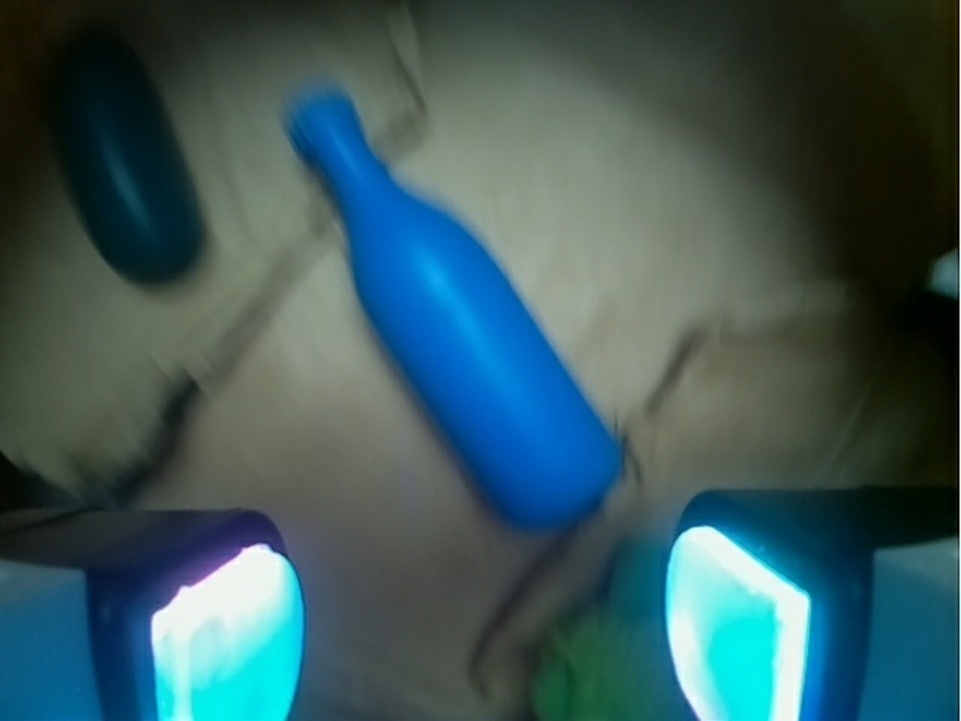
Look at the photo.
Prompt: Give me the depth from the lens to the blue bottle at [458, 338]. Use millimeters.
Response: 107

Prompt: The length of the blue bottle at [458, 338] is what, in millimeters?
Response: 110

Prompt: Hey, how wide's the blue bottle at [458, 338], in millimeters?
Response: 31

